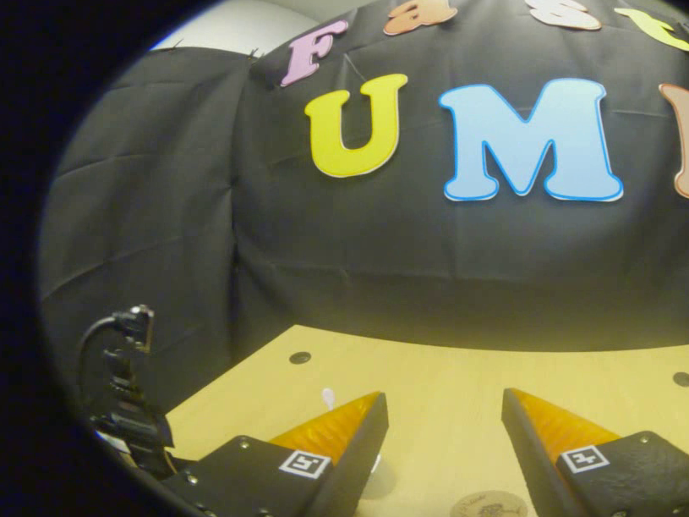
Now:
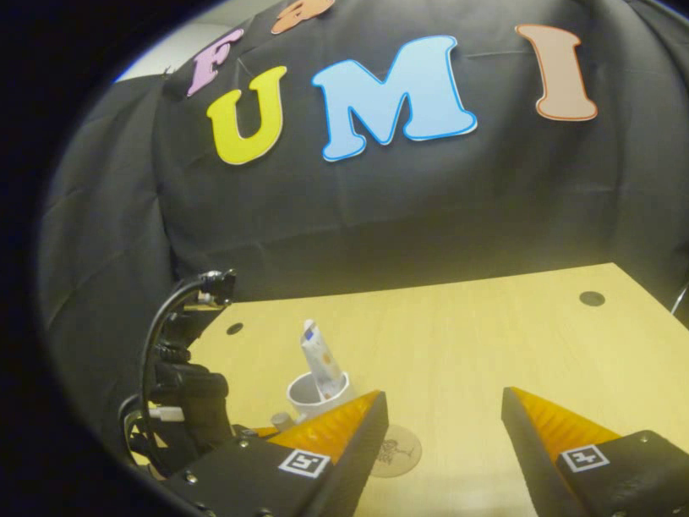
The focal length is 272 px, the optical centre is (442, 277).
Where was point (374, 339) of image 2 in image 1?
[477, 408]
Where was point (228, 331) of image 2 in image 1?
[291, 358]
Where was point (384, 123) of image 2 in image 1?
[523, 171]
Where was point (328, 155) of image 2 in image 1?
[450, 192]
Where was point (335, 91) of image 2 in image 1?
[467, 119]
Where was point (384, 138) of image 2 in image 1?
[521, 187]
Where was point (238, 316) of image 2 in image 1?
[305, 344]
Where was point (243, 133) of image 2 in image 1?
[348, 142]
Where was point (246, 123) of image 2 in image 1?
[352, 131]
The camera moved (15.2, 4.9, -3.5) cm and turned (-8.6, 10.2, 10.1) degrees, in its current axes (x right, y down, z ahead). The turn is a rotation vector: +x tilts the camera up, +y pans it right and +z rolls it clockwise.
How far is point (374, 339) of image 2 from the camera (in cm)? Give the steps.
Same point in image 1: (477, 408)
Lens distortion: too large to triangulate
Depth by eye ≈ 50.0 cm
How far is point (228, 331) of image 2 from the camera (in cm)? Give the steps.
Same point in image 1: (291, 358)
Lens distortion: too large to triangulate
Depth by eye ≈ 54.3 cm
